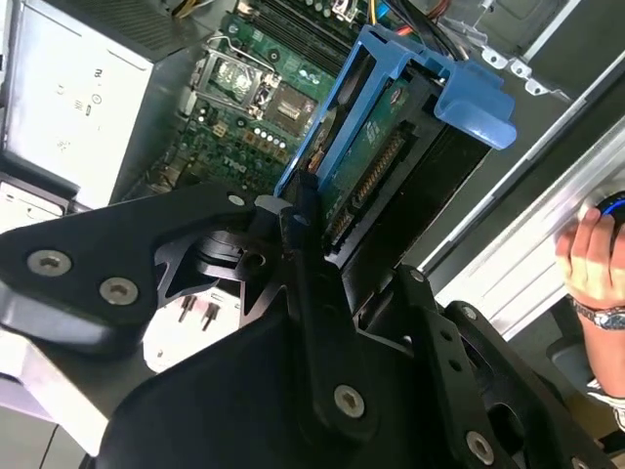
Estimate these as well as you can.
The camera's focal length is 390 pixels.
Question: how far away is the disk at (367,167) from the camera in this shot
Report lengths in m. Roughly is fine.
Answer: 0.12

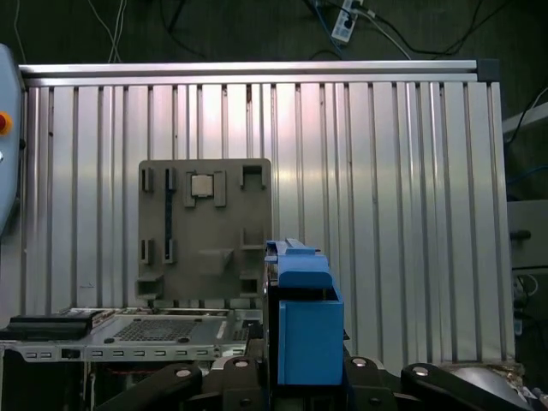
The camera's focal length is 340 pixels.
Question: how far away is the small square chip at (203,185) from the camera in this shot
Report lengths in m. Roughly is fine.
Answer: 0.53

